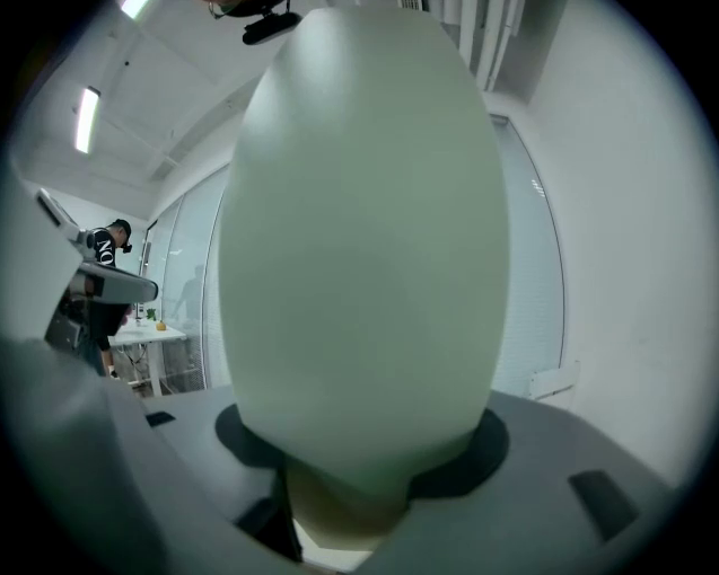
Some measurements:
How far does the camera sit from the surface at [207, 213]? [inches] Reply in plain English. Depth: 44.2 in.
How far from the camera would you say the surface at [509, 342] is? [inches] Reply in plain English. Estimated at 23.8 in.
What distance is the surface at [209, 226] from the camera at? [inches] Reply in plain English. Approximately 42.8 in.
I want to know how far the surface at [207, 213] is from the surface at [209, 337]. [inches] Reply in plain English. About 41.3 in, straight-line.
